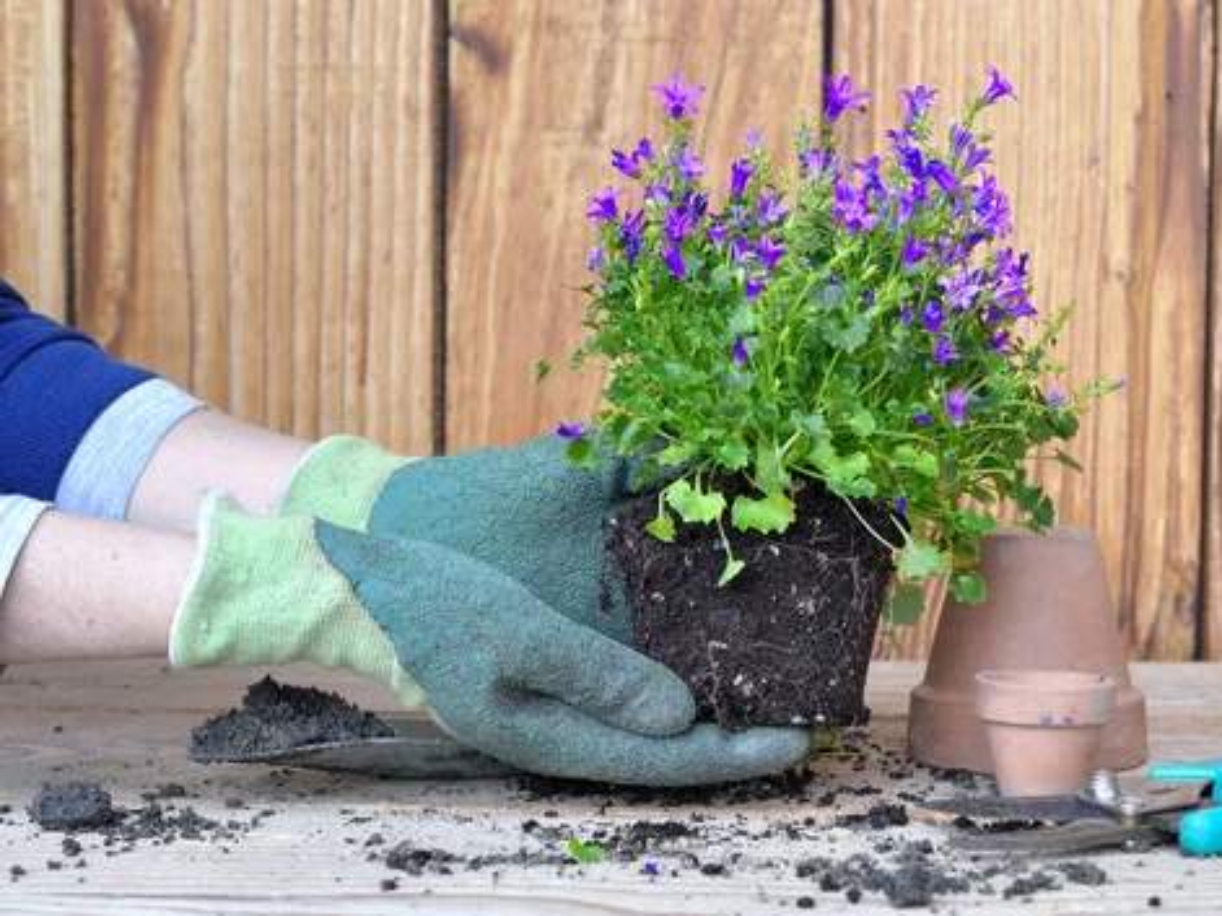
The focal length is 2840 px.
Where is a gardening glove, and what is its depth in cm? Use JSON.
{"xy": [450, 652], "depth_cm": 101.6}
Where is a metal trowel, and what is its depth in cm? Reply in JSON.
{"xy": [385, 756], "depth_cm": 107.8}
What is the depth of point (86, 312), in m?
1.38
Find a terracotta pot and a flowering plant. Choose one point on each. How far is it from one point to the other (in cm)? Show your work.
Terracotta pot: at (1026, 637), depth ≈ 113.1 cm
Flowering plant: at (828, 338), depth ≈ 100.6 cm
Gap across the image ≈ 13.9 cm
Depth gap = 113.1 - 100.6 = 12.5 cm
Distance = √(gap across the image² + depth gap²) = √(13.9² + 12.5²) = 18.7 cm
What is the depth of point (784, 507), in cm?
101.6
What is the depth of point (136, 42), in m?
1.36
